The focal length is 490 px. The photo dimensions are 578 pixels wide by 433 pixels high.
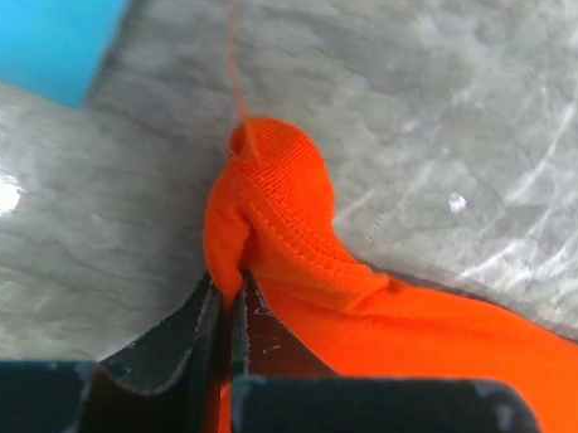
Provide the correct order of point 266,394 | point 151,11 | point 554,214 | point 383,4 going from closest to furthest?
1. point 266,394
2. point 151,11
3. point 383,4
4. point 554,214

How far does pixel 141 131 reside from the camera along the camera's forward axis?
12.9 centimetres

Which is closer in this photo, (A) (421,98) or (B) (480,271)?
(A) (421,98)

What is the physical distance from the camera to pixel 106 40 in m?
0.103

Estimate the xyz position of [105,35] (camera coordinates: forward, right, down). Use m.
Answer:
(0.102, -0.039, -0.039)

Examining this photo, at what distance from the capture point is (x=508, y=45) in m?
0.160

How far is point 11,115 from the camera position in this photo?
11.7 centimetres

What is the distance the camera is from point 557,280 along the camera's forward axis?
207mm

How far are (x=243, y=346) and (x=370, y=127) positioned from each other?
89 mm

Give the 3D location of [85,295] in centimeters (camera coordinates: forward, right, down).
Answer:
(13.9, -6.0, 2.3)

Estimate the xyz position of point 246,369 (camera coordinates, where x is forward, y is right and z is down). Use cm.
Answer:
(7.7, -0.7, 2.4)

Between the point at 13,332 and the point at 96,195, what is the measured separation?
0.048 meters

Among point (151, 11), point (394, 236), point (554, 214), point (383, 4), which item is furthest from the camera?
point (554, 214)

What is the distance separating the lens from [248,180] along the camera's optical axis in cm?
13.2

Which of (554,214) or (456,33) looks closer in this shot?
(456,33)

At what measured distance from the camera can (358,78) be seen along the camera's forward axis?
0.478ft

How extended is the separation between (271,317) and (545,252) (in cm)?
14.1

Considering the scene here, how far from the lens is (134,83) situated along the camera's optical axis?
0.408ft

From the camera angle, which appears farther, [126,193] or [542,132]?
[542,132]

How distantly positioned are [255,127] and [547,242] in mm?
129

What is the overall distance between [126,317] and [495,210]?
0.133m

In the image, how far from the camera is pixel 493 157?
173 mm

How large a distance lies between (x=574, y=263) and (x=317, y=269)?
122mm
